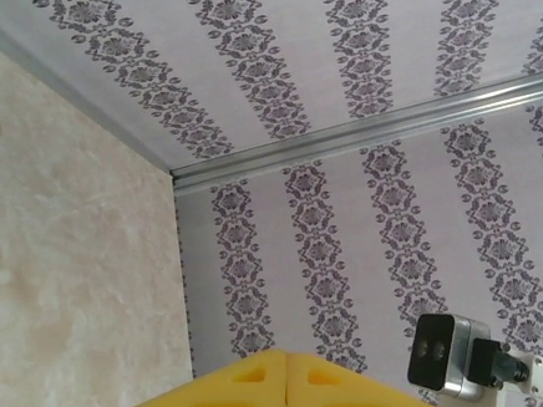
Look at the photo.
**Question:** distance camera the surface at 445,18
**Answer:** The camera is 59.4 cm from the surface at 445,18.

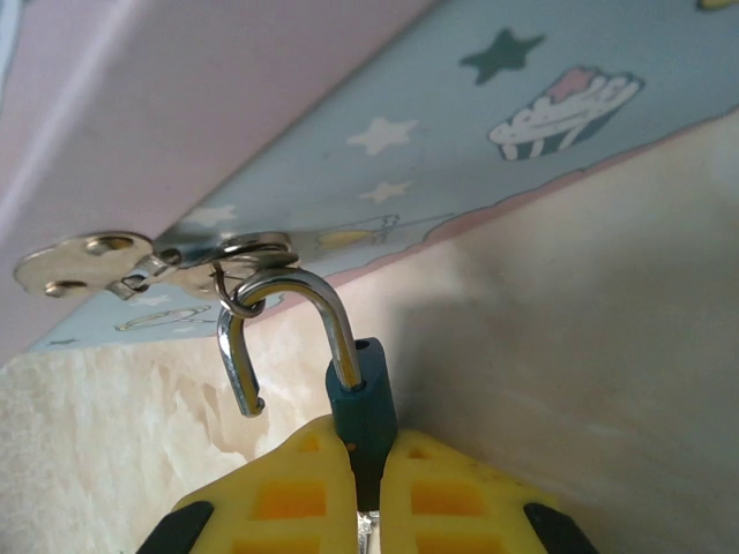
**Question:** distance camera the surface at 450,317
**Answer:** The camera is 9.5 cm from the surface at 450,317.

